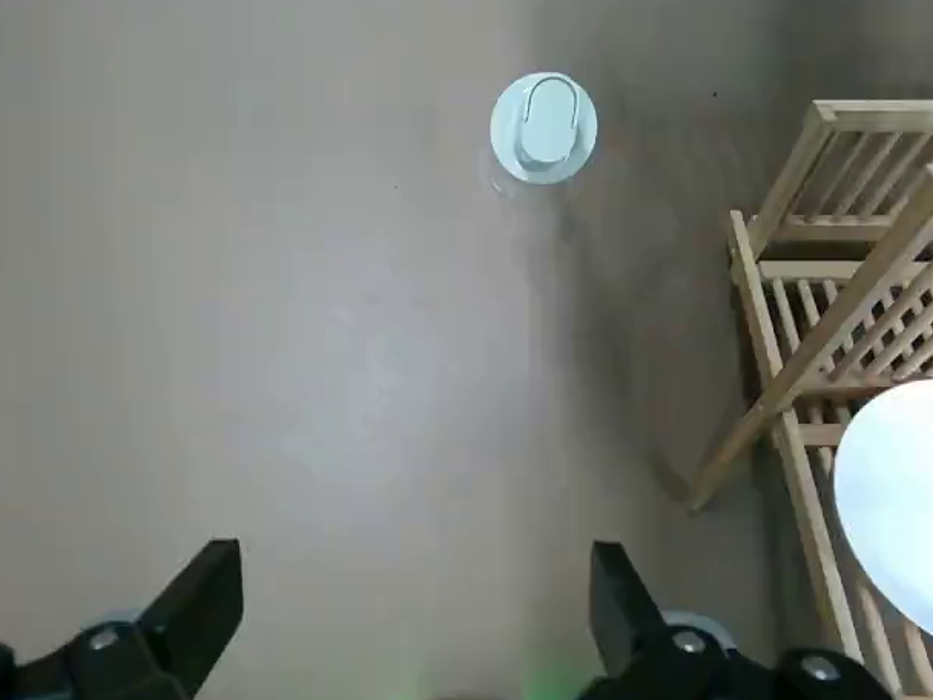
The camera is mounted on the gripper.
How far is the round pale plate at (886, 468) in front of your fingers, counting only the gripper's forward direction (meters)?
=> approx. 0.264 metres
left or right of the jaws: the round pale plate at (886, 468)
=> right
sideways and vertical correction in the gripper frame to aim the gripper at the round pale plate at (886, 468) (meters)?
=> right: 0.314 metres, then down: 0.061 metres
